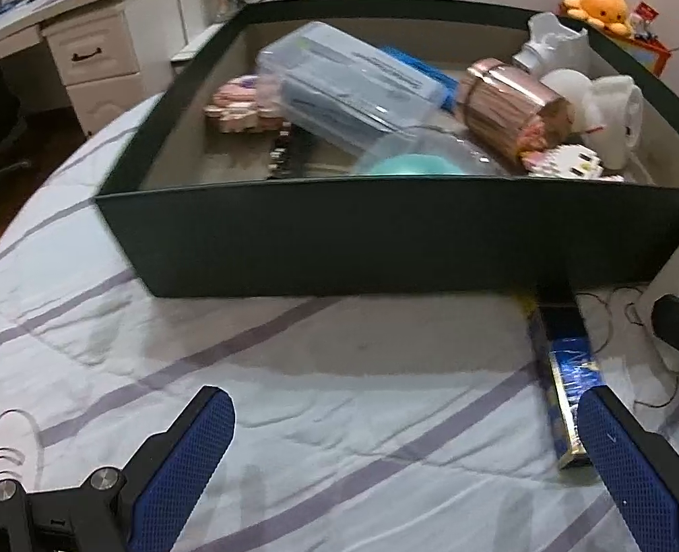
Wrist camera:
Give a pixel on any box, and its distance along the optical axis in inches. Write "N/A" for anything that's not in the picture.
(385, 244), 5.4 inches
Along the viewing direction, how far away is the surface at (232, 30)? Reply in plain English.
About 9.8 inches from the camera.
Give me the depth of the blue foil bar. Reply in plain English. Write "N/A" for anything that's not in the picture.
It's about 5.0 inches away.
